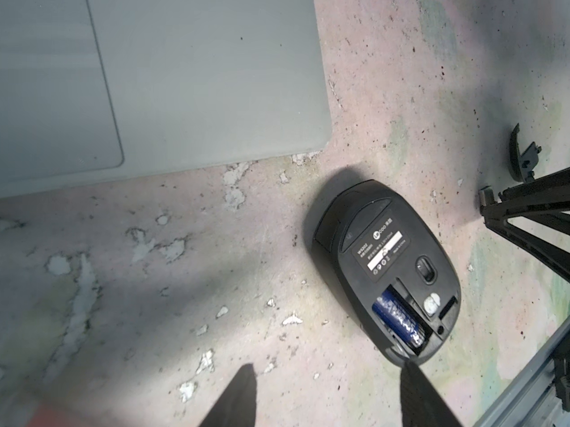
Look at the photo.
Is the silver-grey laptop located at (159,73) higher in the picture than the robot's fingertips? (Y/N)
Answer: Y.
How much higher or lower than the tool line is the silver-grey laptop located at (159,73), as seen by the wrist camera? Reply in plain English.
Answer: It's 7.7 cm up.
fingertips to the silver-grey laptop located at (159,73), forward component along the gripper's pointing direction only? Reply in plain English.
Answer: Close to 4.7 cm.
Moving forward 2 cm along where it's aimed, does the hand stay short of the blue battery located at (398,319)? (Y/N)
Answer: Y.
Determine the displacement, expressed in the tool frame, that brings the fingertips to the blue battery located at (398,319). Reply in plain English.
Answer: Move the gripper 3.4 cm right, 2.5 cm down and 4.1 cm forward.
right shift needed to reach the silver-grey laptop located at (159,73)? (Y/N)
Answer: N.
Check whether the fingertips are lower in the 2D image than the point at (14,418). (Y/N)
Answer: N.
